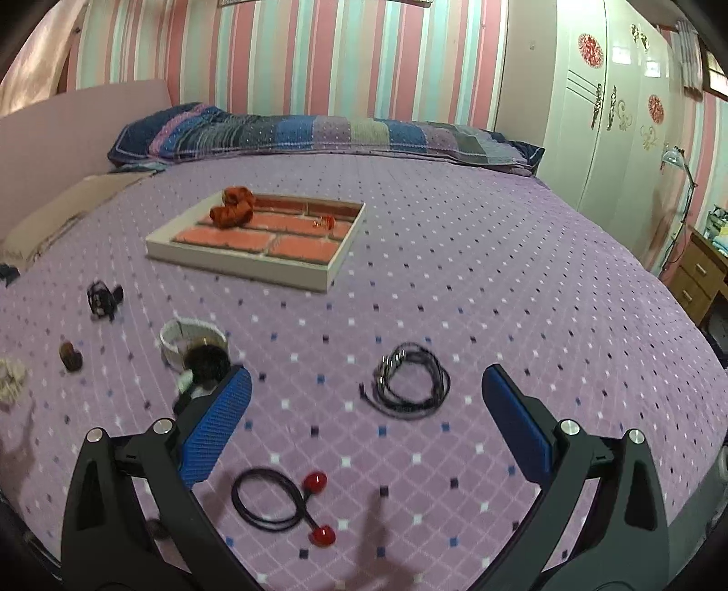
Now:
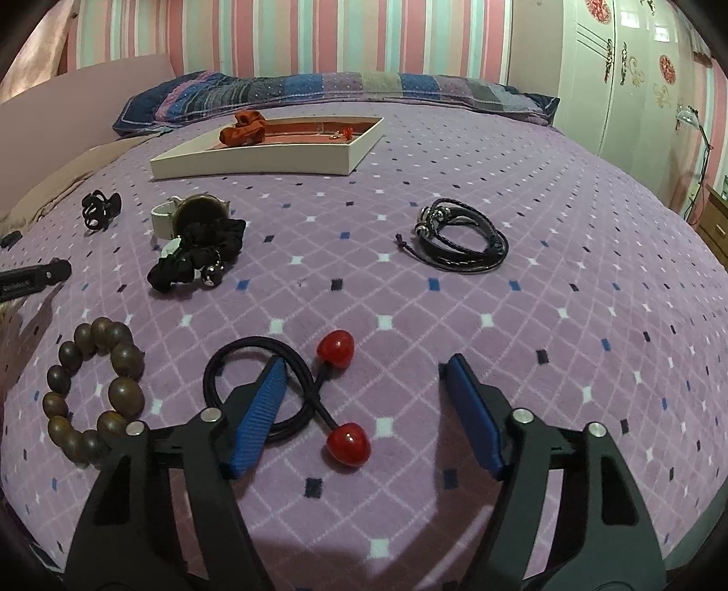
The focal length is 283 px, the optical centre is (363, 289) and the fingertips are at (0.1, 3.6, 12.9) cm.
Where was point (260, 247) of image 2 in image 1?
[257, 387]
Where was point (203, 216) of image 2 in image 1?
[210, 357]
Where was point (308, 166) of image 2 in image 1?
[291, 279]
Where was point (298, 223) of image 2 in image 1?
[284, 363]
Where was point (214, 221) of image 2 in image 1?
[219, 363]
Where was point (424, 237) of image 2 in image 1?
[380, 389]
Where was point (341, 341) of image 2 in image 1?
[319, 478]
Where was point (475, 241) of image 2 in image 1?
[422, 383]
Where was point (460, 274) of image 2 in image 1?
[404, 420]
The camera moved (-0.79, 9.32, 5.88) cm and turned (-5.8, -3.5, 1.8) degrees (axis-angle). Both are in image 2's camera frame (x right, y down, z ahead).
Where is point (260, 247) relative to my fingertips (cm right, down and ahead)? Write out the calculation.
Match in image 1: (257, 387)
Lens distortion: too large to triangulate
Estimated depth ≈ 17.9 cm
Right of the camera ≈ -6.9 cm
Down from the camera ≈ -2.8 cm
Offset = (right, down, depth) - fingertips = (-6.9, -2.8, 17.9) - (0.1, 3.6, 12.9) = (-7.0, -6.4, 5.0) cm
Would the fingertips close on that exact spot? no
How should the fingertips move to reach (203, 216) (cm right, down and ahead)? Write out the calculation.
Match in image 1: (210, 357)
Lens distortion: too large to triangulate
Estimated depth ≈ 17.3 cm
Right of the camera ≈ -11.4 cm
Down from the camera ≈ -5.2 cm
Offset = (right, down, depth) - fingertips = (-11.4, -5.2, 17.3) - (0.1, 3.6, 12.9) = (-11.5, -8.8, 4.4) cm
Would the fingertips close on that exact spot? no
